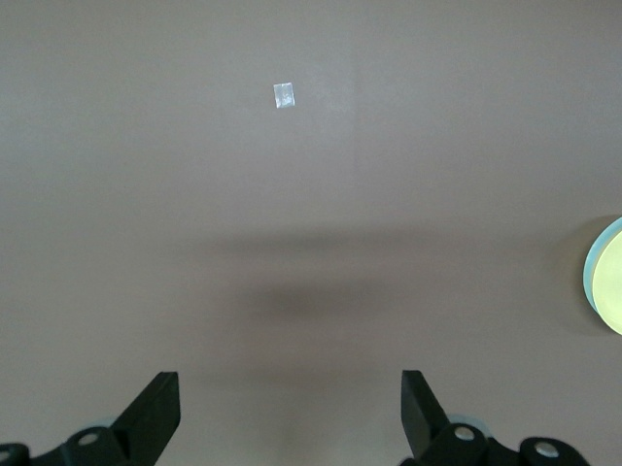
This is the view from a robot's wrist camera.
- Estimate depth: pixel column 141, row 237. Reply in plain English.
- The z-distance from the camera to pixel column 141, row 237 is 53 cm.
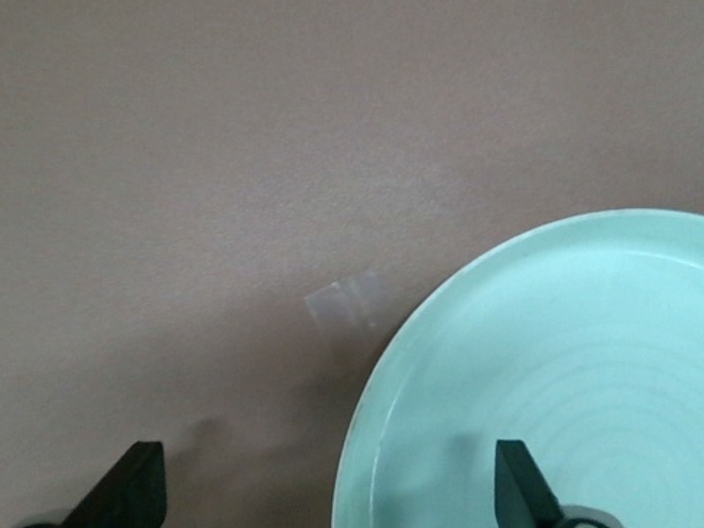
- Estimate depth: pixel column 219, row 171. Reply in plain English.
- The z-distance from the camera to pixel column 219, row 171 is 17 cm.
